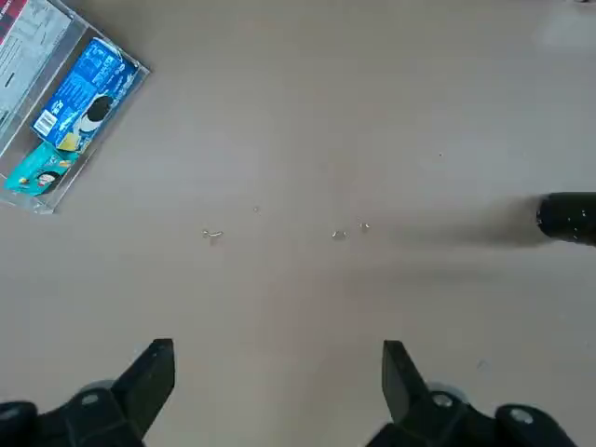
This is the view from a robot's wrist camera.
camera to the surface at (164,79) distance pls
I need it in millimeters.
~620 millimeters.
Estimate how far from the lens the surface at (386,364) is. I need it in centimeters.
~13.1 centimeters.
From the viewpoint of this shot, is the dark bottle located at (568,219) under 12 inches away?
No.
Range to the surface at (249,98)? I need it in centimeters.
~62.5 centimeters.
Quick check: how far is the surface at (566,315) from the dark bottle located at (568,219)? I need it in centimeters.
~21.1 centimeters.
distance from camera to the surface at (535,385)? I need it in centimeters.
~68.4 centimeters.
